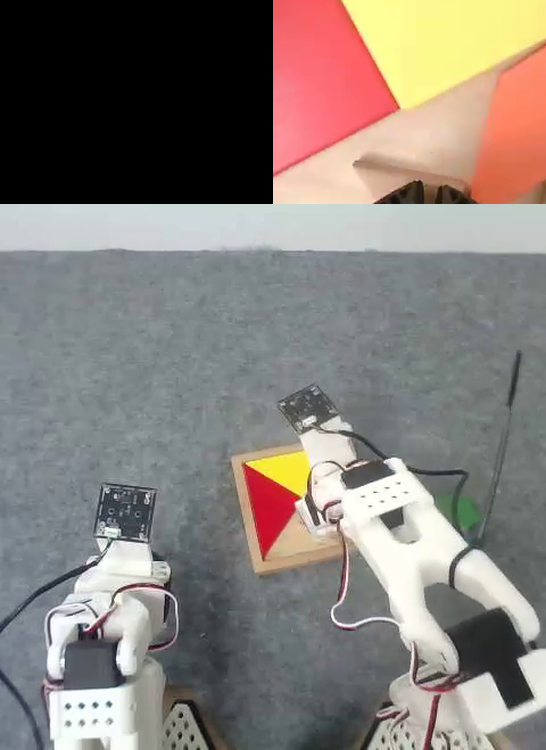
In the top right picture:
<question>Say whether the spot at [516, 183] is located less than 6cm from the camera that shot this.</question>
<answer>Nope</answer>
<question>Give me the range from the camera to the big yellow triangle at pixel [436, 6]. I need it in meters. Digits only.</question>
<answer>0.113</answer>
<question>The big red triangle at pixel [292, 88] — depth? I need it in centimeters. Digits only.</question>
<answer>11.9</answer>
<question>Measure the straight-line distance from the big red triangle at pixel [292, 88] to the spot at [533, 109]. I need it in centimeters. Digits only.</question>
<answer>6.9</answer>
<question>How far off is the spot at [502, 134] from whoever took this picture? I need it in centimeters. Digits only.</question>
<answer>11.7</answer>
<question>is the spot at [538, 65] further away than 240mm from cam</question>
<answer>Nope</answer>
